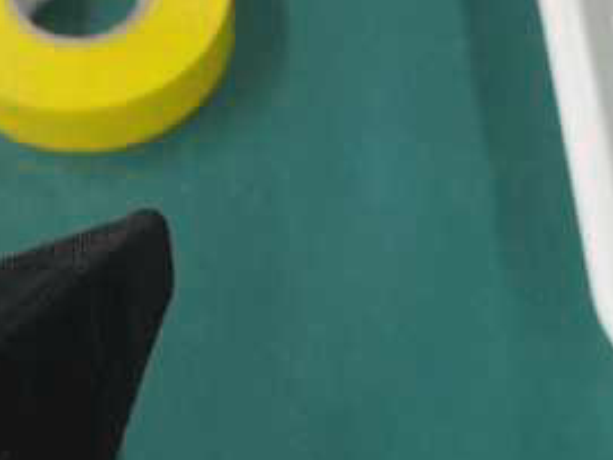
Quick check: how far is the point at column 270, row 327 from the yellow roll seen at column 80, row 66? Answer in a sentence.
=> It's about 0.078 m.
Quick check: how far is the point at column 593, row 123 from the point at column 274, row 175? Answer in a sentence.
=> It's about 0.083 m.
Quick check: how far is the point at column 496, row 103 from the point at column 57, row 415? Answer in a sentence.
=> It's about 0.257 m.
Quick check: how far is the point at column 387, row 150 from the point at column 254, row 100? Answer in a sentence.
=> It's about 0.037 m.
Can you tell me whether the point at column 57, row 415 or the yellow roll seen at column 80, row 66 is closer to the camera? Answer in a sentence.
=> It looks like the point at column 57, row 415 is nearer.
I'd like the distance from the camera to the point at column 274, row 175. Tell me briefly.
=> About 0.363 m from the camera.
